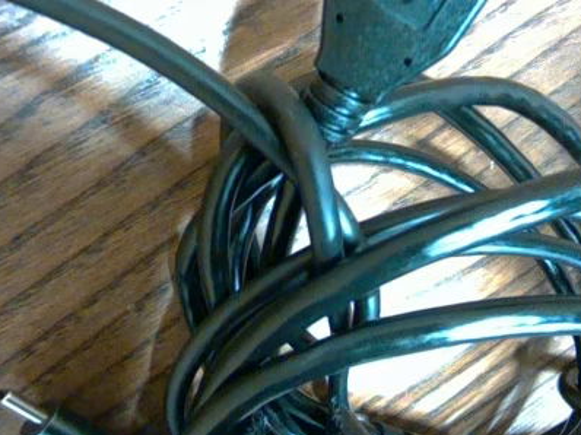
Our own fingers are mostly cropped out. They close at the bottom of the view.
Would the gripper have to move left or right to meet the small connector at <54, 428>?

left

